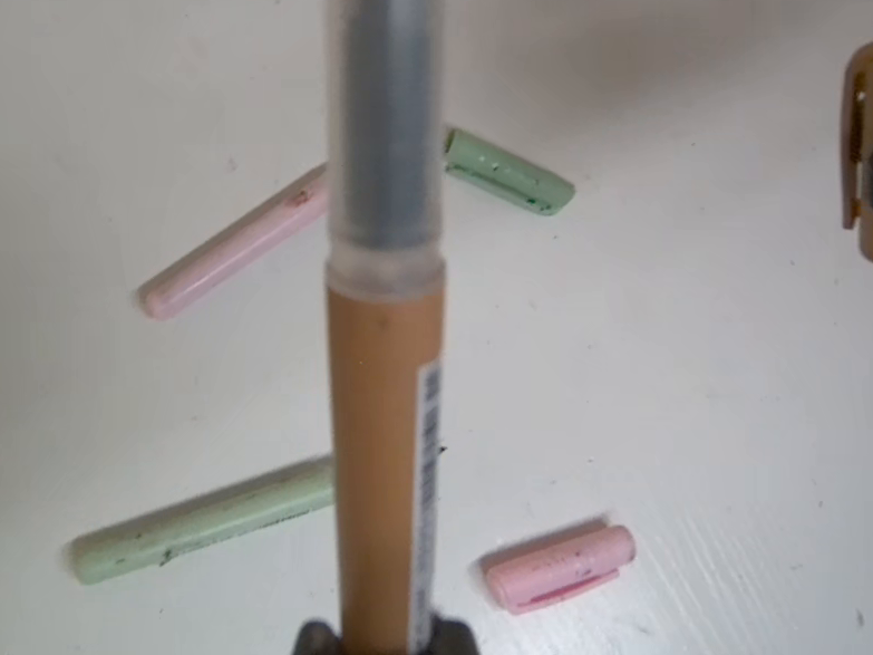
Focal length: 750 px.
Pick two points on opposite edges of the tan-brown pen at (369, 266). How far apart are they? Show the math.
Physical span ~ 1.1 cm
Edges: (327, 266), (443, 266)
Apparent span = 443 - 327 = 116 px
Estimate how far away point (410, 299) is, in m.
0.068
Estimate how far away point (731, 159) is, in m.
0.359
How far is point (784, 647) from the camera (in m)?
0.295
